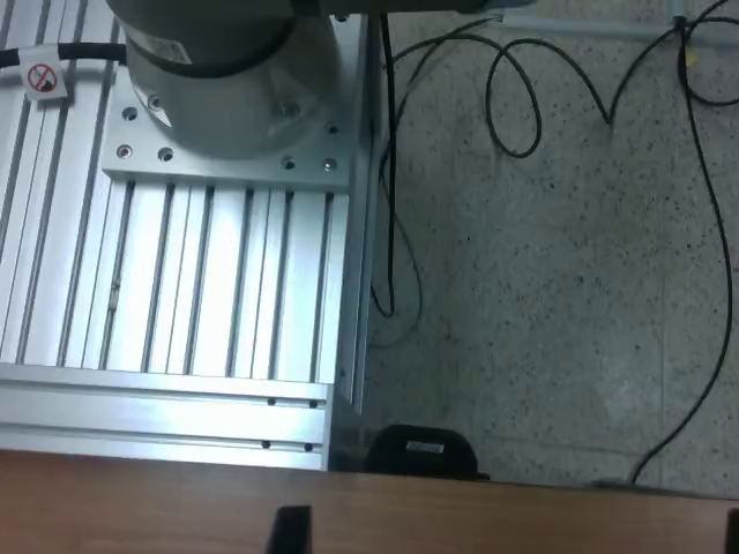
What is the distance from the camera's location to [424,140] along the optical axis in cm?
139.7

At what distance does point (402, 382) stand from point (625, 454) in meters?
0.41

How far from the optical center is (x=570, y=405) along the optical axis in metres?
1.28

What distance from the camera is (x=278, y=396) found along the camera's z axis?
19.31 inches

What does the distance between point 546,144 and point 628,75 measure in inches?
8.61

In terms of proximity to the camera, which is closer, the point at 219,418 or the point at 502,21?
the point at 219,418

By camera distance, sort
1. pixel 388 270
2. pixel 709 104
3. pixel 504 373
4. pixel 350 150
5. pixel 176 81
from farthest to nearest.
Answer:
1. pixel 709 104
2. pixel 504 373
3. pixel 388 270
4. pixel 350 150
5. pixel 176 81

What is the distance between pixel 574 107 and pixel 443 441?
2.747 feet

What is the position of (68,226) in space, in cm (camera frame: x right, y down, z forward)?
(-22.3, -3.9, 52.9)

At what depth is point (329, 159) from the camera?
51.4 centimetres

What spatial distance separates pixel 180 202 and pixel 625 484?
1019 mm

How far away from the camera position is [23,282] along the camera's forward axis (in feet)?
1.71

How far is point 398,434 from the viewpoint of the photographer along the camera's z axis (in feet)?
2.82

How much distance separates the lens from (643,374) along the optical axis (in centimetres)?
129.0

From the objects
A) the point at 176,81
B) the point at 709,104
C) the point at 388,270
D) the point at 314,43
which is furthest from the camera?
the point at 709,104

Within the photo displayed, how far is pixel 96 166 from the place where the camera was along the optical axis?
0.54 meters

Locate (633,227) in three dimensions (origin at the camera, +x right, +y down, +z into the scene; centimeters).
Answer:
(50.4, -9.8, 135.1)

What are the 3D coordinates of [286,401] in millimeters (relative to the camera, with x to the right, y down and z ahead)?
(-57, 86, 495)

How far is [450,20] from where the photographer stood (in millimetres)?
1457

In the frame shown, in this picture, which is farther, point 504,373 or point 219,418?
point 504,373

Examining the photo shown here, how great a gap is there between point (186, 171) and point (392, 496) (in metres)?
0.29

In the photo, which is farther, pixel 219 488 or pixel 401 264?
pixel 401 264

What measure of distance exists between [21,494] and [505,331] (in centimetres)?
92.8
